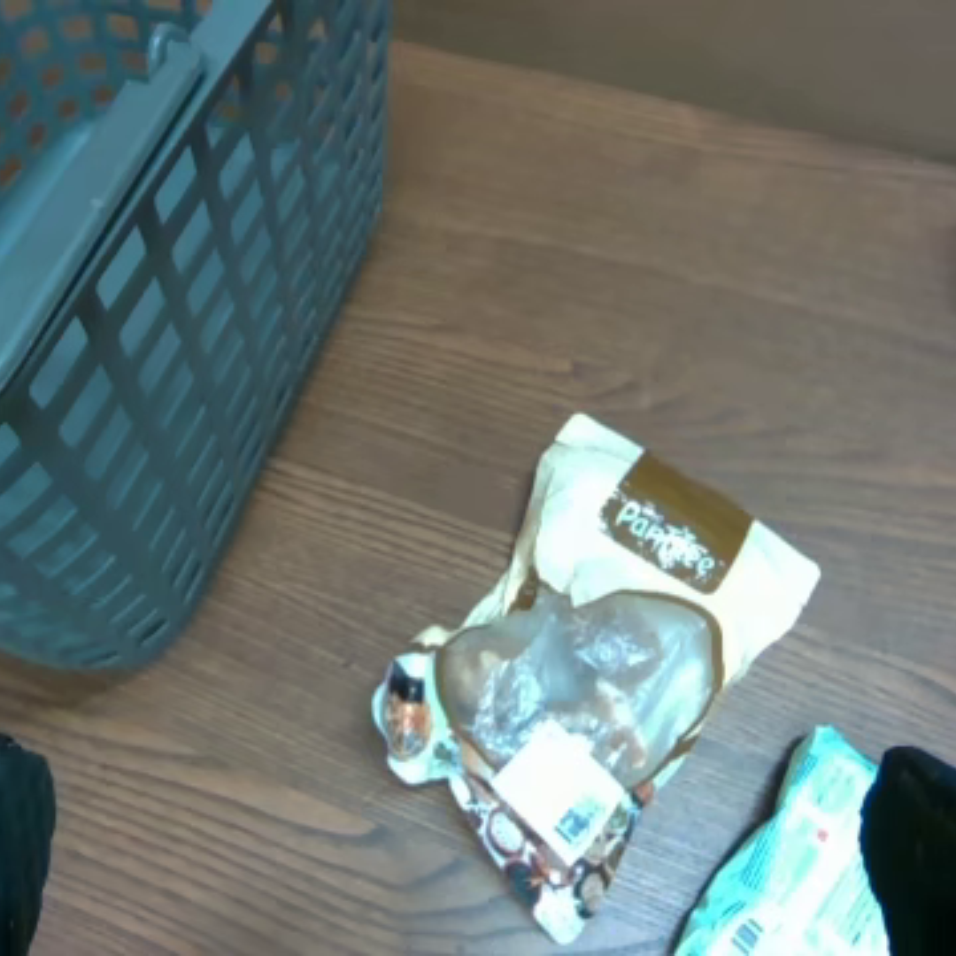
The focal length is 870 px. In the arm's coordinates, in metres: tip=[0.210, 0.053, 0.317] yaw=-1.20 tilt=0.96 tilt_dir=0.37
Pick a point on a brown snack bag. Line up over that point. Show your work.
Brown snack bag: at (543, 705)
Where the gripper would land: (438, 914)
Error right in the picture ≈ 0.046 m
Error up in the picture ≈ 0.084 m
Picture right, in the arm's axes = (cos(yaw), sin(yaw)) = (cos(-1.20), sin(-1.20)) = (0.362, -0.932)
Picture up, in the arm's axes = (-sin(yaw), cos(yaw)) = (0.932, 0.362)
Move = error right × picture right + error up × picture up = 0.046 × (0.362, -0.932) + 0.084 × (0.932, 0.362) = (0.095, -0.012) m
New position = tip + move = (0.210, 0.053) + (0.095, -0.012) = (0.305, 0.041) m
Length of the move = √(0.095² + (-0.012)²) = 0.096 m
Lined up before the move (within 0.02 m)? 0.096 ≥ 0.02, so no
